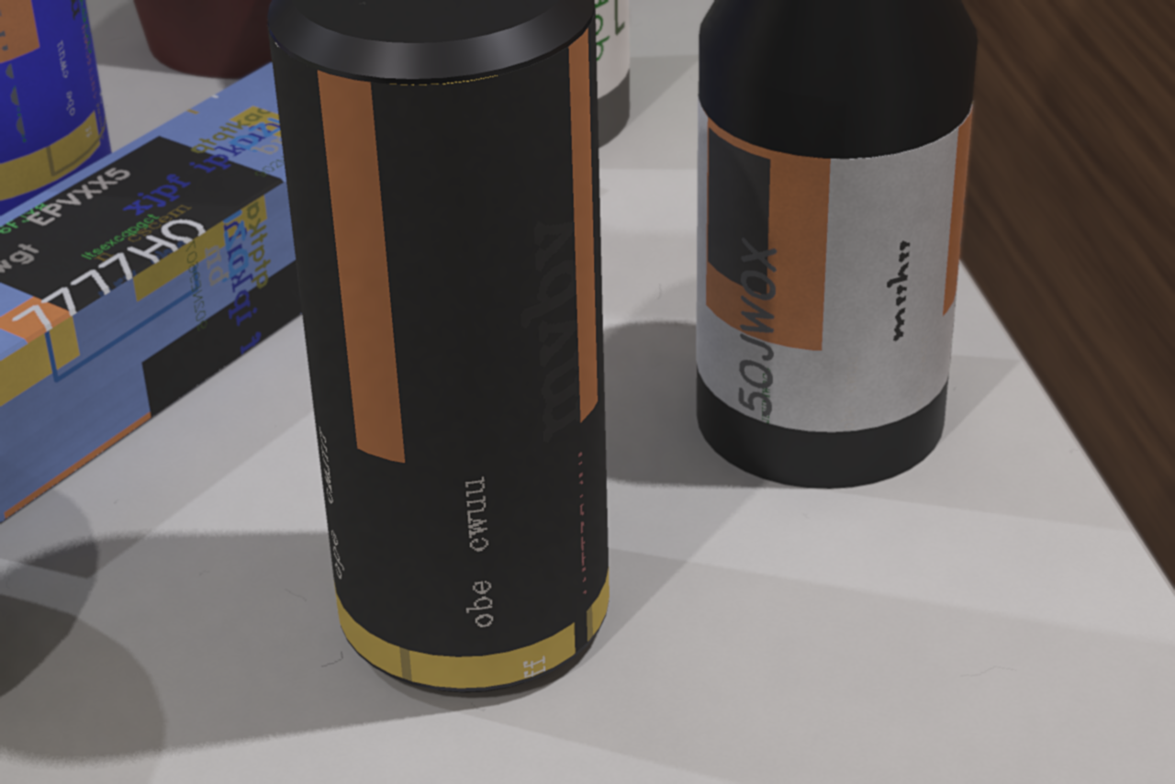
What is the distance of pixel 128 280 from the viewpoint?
0.46 metres

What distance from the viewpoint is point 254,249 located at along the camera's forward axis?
49.1cm

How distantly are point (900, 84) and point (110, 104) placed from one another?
0.925 feet

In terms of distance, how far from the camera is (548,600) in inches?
15.47

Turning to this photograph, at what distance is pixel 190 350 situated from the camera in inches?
19.02

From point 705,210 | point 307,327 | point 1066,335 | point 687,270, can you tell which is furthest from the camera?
point 1066,335

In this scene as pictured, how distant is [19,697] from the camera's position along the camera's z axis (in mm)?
407

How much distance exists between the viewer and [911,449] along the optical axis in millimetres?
455

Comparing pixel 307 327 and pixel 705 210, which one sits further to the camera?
pixel 705 210

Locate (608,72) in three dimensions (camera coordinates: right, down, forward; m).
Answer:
(0.005, -0.085, 0.568)

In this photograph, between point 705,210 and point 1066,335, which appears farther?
point 1066,335

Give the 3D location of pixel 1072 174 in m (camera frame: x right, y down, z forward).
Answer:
(0.211, -0.094, 0.935)

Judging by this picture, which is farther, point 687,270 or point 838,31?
point 687,270

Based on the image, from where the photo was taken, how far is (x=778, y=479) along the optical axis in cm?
45.5

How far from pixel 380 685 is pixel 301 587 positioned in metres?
0.03

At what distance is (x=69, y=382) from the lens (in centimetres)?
45.3

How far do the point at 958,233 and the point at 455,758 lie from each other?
148 millimetres

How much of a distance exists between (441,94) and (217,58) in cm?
30.0

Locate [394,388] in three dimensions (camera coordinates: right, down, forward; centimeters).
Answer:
(-3.2, -0.1, 36.2)

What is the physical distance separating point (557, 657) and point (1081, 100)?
1.911 ft

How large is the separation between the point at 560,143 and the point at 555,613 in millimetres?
96

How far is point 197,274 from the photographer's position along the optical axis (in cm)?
47.7

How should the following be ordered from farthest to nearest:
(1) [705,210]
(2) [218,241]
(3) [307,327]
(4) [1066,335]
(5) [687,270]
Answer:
(4) [1066,335]
(5) [687,270]
(2) [218,241]
(1) [705,210]
(3) [307,327]
